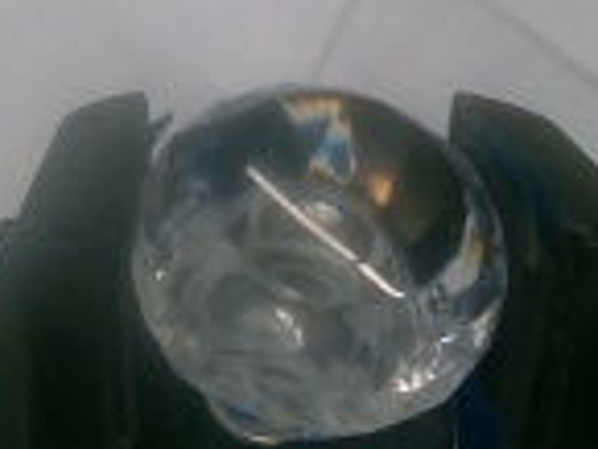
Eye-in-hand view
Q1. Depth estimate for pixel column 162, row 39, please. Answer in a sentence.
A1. The camera is separated from pixel column 162, row 39 by 19.5 centimetres.

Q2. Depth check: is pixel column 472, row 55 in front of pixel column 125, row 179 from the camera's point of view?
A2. no

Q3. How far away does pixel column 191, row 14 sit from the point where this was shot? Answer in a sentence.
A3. The distance from the camera to pixel column 191, row 14 is 20.0 centimetres.

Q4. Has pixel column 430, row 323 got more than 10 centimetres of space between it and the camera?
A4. no

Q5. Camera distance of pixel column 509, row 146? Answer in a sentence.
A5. The estimated depth of pixel column 509, row 146 from the camera is 9.6 centimetres.

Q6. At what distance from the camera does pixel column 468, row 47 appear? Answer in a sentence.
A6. The z-distance from the camera to pixel column 468, row 47 is 20.6 centimetres.

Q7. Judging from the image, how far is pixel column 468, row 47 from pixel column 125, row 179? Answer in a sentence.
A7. In the real scene, pixel column 468, row 47 and pixel column 125, row 179 are separated by 13.4 centimetres, point to point.

